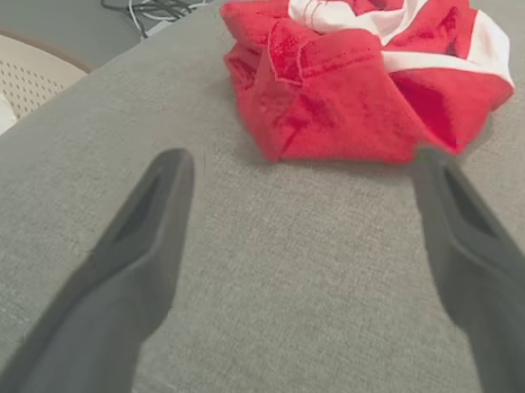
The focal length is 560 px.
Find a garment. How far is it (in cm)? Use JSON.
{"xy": [368, 60], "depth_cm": 26.5}
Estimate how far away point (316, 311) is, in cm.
22.3
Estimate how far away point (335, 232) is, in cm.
25.0
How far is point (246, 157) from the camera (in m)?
0.283
